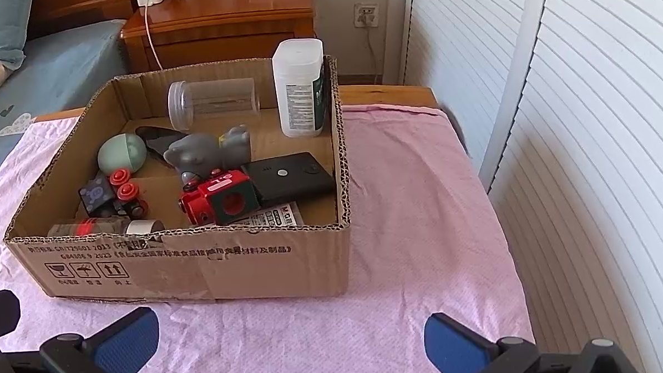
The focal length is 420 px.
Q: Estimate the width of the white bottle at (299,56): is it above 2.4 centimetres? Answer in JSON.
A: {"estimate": true}
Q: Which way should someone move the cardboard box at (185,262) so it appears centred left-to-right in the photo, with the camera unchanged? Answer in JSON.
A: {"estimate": "right"}
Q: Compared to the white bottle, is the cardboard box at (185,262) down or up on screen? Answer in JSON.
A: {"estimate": "down"}
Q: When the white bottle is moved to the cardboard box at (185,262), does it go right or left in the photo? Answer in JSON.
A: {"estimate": "left"}
